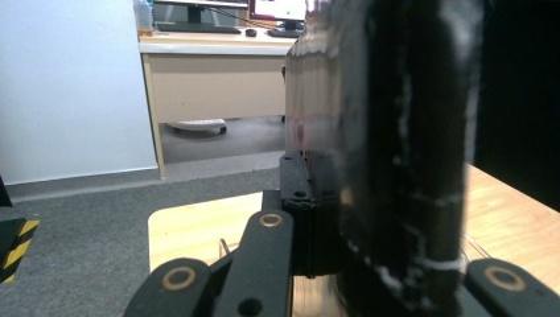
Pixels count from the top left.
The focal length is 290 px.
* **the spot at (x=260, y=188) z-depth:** 1.6 meters.
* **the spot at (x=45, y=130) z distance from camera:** 1.3 meters.
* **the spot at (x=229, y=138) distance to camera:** 2.1 meters.
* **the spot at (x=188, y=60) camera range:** 1.4 meters.
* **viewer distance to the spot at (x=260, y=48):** 1.4 meters.
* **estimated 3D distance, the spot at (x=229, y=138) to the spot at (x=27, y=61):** 1.2 meters.
